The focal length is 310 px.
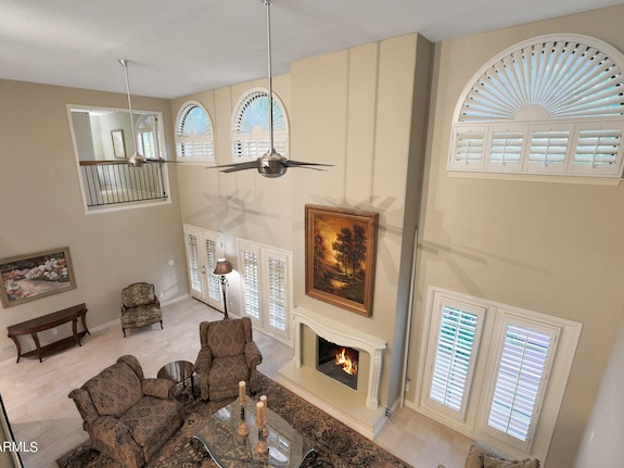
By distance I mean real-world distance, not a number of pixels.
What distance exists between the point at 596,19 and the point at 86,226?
8101 millimetres

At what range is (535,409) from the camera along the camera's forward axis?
3.69 m

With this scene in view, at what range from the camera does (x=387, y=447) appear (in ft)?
13.5

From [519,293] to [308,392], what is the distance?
3272 millimetres

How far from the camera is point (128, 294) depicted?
672 cm

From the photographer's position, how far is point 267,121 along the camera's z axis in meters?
5.73

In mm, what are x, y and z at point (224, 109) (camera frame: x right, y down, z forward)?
(-1761, -2499, 6214)

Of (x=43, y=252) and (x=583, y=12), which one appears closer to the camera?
(x=583, y=12)

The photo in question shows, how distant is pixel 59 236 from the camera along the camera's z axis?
19.4 ft

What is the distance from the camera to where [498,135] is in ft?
11.4

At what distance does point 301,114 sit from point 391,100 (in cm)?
135

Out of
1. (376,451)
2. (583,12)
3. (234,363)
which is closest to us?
(583,12)

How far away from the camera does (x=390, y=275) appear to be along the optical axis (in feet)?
13.4

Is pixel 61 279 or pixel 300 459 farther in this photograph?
pixel 61 279

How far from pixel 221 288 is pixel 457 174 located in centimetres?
548

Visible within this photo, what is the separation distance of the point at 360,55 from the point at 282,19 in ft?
3.84

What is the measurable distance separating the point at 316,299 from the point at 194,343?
10.1ft

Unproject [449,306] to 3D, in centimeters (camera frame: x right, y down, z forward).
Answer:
(180, 95, 410)

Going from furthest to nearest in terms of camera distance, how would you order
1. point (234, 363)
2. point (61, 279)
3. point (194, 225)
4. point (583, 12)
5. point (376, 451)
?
point (194, 225), point (61, 279), point (234, 363), point (376, 451), point (583, 12)

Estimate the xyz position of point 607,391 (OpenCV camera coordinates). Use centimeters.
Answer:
(263, 140, 283)

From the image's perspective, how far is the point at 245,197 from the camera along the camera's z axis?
6.30 metres

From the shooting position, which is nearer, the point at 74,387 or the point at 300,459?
the point at 300,459

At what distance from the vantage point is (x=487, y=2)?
8.86 ft
